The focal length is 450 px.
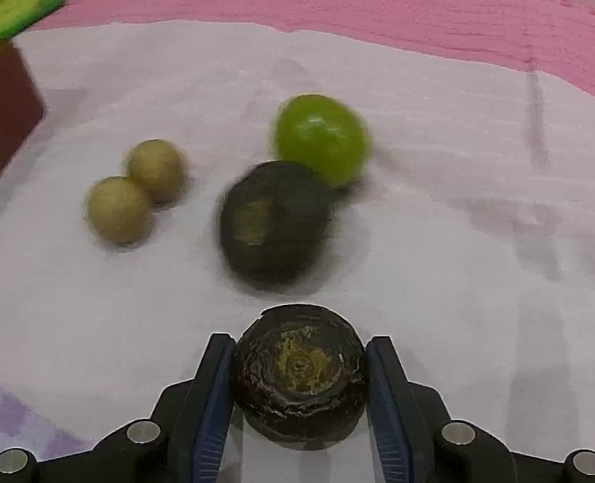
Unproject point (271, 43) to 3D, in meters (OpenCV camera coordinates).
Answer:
(-0.015, -0.116, 0.245)

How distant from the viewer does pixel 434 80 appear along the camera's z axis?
8.38 inches

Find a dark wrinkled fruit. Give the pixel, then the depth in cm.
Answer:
(298, 370), 10.4 cm

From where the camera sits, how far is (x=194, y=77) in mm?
229

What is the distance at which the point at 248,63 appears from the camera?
0.765ft

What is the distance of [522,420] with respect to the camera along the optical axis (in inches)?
4.37

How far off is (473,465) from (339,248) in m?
0.095

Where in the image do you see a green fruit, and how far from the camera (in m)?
(320, 138), 0.148 m

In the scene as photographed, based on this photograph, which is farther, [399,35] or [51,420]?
[399,35]

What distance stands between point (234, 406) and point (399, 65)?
7.40 inches

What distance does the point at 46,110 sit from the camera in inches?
8.81

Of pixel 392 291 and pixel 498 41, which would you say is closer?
pixel 392 291

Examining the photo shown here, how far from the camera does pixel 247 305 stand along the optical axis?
143 mm

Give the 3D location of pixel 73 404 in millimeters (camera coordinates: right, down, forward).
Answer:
(-70, 52, 122)

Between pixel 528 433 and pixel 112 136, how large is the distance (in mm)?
212

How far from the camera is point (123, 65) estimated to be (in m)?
0.247

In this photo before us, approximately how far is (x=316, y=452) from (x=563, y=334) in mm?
86

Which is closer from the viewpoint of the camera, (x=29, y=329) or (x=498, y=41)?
(x=29, y=329)

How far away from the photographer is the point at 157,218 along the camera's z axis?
167 mm
